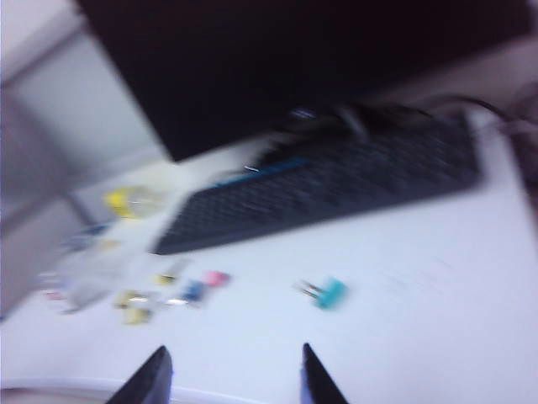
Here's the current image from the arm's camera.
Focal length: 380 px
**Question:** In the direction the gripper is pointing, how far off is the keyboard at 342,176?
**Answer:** Counting only the direction the gripper points, the keyboard at 342,176 is ahead of the jaw tips by 0.344m.

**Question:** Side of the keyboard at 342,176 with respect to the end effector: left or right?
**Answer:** With the gripper as reference, the keyboard at 342,176 sits to the right.

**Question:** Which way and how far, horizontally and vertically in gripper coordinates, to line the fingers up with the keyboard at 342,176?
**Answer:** Aligning the claw with the keyboard at 342,176 in gripper coordinates takes 0.084m right and 0.132m down.

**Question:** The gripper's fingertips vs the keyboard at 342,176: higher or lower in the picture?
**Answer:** The gripper's fingertips are lower in the picture.

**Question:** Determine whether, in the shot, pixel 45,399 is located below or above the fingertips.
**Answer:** Pixel 45,399 appears below the fingertips in the shot.

